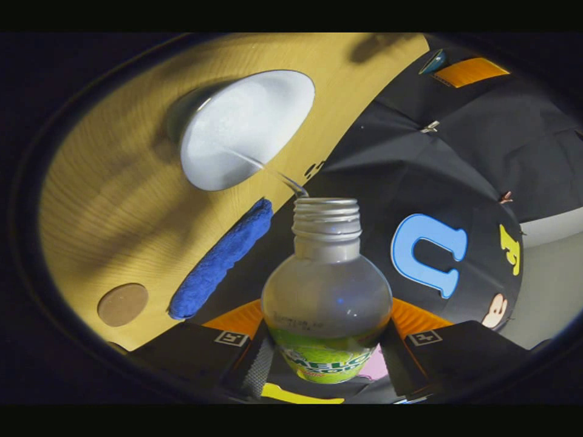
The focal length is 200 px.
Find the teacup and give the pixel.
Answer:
(244, 130)

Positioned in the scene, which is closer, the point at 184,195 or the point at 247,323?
the point at 247,323

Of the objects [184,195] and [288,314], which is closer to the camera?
[288,314]

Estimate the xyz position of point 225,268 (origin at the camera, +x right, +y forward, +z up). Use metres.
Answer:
(-0.131, 0.348, -0.106)

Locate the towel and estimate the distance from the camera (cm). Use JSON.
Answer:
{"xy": [219, 261], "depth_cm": 31.8}

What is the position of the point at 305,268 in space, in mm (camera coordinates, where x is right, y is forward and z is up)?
(6, 78, -24)

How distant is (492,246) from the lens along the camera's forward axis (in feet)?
1.324

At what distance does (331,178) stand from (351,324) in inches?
24.98

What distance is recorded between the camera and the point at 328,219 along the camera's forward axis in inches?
2.98

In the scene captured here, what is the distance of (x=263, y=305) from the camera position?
85mm

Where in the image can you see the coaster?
(122, 303)

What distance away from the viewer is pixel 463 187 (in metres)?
0.462

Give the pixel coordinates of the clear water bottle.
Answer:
[326, 291]

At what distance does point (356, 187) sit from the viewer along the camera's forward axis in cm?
61.3

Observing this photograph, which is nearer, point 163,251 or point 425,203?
point 163,251

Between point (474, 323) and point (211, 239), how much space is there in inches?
12.82

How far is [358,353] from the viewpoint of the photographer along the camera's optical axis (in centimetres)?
6.9

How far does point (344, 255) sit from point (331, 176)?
0.616m

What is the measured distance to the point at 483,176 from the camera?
396 mm

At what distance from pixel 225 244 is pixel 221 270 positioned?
0.059m

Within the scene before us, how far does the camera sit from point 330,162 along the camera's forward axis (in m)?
0.648
